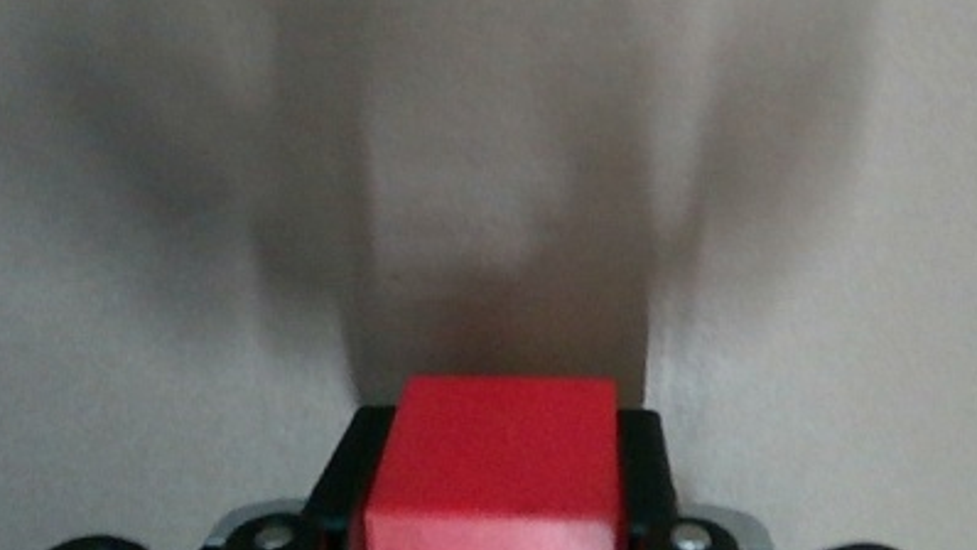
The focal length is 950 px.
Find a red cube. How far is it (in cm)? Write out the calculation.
Location: (492, 521)
Edges: (366, 542), (619, 546)
Size in the image = √((619 - 366)² + (546 - 542)²) = 253 px
Actual size ≈ 3.2 cm
Depth = focal length · actual size / size in the image = 950 · 3.2 / 253 = 12.0 cm
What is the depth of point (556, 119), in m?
0.150
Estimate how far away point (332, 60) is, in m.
0.147
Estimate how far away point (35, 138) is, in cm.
15.0
